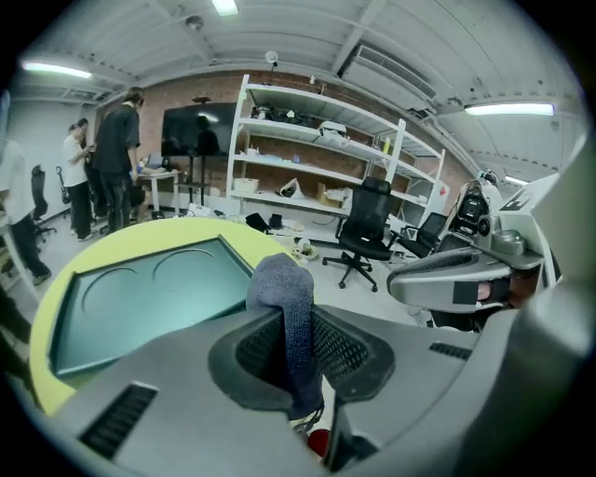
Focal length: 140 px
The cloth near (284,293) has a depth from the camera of 9 cm.
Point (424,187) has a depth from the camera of 205 cm.
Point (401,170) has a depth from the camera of 205 cm.
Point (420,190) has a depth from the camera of 214 cm.
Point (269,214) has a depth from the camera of 251 cm.
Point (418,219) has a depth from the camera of 217 cm.
